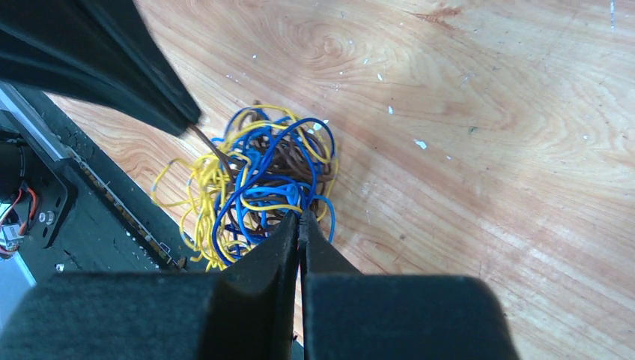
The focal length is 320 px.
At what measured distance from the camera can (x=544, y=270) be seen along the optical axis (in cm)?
14.3

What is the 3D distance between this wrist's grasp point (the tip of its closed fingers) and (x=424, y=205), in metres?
0.07

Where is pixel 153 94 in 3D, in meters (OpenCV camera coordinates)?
(-0.057, -0.029, 0.113)

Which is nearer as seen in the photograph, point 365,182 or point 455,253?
point 455,253

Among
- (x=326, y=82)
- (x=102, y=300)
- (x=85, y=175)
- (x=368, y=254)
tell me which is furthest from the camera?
(x=85, y=175)

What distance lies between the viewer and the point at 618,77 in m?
0.14

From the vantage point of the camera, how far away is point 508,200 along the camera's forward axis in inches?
5.99

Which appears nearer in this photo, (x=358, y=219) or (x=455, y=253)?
(x=455, y=253)

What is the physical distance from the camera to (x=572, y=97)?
0.14 meters

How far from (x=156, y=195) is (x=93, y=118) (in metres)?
0.12

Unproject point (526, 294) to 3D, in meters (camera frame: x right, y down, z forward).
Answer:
(0.097, 0.053, 0.146)

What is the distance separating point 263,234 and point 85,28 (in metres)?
0.10

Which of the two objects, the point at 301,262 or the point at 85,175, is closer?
the point at 301,262

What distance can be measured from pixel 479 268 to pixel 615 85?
0.10 m

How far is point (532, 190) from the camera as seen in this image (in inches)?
5.84

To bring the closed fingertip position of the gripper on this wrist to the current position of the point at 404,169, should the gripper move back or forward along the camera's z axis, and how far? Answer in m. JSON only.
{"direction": "forward", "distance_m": 0.026}

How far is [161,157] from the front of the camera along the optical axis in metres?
0.26

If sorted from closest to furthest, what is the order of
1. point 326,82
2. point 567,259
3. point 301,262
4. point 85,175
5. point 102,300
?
point 102,300 → point 301,262 → point 567,259 → point 326,82 → point 85,175

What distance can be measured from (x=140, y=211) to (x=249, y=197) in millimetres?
205

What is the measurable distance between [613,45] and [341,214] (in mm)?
148

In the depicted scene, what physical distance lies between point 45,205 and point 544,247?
0.42 m

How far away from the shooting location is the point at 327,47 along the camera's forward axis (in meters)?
0.20

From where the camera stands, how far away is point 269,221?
0.472ft

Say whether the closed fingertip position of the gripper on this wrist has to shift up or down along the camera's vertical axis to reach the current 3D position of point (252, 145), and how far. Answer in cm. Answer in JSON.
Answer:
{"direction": "up", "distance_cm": 3.5}

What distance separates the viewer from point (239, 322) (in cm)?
4.6

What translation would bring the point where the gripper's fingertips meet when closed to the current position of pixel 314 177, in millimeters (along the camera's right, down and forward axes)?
(6, -20, 9)

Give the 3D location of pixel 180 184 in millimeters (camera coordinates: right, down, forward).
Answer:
(-105, 5, 251)
